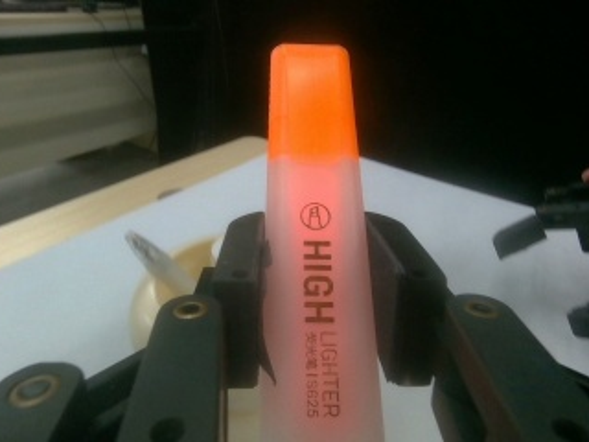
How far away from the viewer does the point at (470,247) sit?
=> The camera is 42.4 cm from the point at (470,247).
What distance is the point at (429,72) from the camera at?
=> Looks like 71.0 cm.
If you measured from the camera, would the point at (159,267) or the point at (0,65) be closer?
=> It's the point at (159,267).
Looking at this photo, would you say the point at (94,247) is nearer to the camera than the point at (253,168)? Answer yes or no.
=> yes
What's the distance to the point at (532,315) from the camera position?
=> 34.2 cm, roughly.
